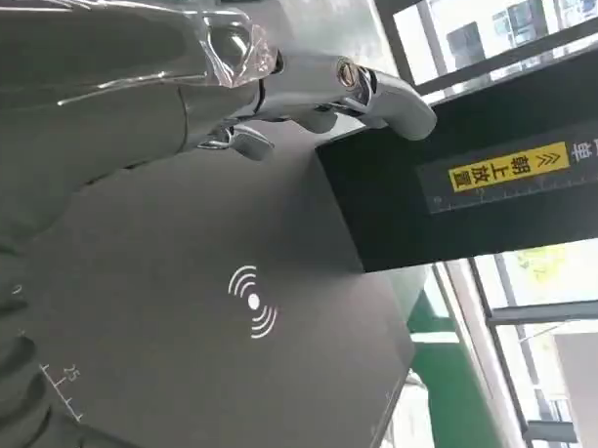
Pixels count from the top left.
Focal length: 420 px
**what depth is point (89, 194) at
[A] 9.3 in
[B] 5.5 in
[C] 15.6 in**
A

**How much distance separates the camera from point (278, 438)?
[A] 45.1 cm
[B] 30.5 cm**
B

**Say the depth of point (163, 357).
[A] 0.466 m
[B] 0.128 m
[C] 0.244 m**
C

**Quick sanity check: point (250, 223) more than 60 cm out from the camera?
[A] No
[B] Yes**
A

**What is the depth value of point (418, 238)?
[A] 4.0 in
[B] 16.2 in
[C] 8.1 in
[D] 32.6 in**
B

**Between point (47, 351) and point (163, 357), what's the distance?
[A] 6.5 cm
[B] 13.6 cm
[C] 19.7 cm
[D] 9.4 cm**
A

